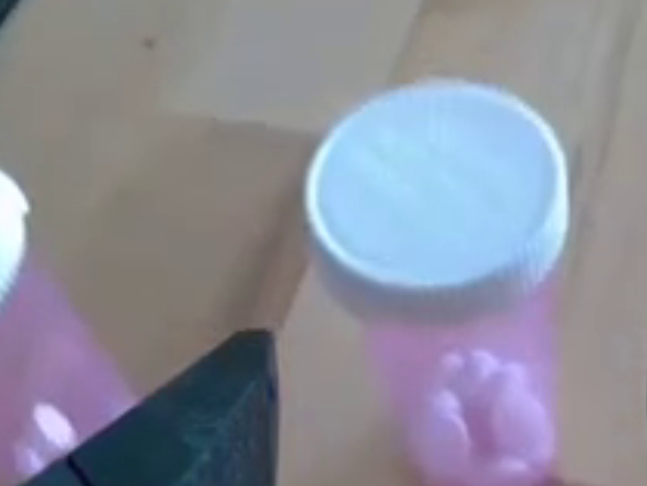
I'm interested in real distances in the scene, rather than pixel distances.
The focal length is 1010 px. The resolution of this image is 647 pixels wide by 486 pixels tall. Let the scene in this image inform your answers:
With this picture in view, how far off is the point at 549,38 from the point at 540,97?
0.053ft

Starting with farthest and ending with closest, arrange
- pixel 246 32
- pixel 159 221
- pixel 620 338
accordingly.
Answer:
pixel 246 32 > pixel 159 221 > pixel 620 338

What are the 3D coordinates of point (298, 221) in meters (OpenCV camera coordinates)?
(-0.004, -0.004, 0.176)

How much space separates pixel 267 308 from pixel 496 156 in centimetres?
7.6

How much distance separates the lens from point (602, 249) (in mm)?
160

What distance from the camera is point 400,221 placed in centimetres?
9.6

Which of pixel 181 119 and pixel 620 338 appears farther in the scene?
pixel 181 119

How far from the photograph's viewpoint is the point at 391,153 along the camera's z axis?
0.329 ft

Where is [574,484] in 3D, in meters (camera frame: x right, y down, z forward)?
(0.035, 0.033, 0.138)

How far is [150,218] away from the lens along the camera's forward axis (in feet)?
0.604

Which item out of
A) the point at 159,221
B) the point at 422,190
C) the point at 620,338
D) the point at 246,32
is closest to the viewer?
the point at 422,190

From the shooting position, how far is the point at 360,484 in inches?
5.65

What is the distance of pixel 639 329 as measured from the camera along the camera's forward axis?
0.150 metres

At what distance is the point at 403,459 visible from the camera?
5.68 inches

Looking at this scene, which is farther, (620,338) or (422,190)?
(620,338)

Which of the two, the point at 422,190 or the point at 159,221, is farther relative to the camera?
the point at 159,221

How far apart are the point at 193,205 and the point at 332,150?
0.086 m

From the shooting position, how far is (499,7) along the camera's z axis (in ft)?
0.651

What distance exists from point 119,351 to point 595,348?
7.7cm

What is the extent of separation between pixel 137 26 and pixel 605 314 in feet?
0.396

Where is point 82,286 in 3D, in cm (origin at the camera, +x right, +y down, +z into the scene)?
(-4.2, 0.7, 17.8)

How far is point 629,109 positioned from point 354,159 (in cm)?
9.3

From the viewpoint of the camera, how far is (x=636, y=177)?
0.167 meters
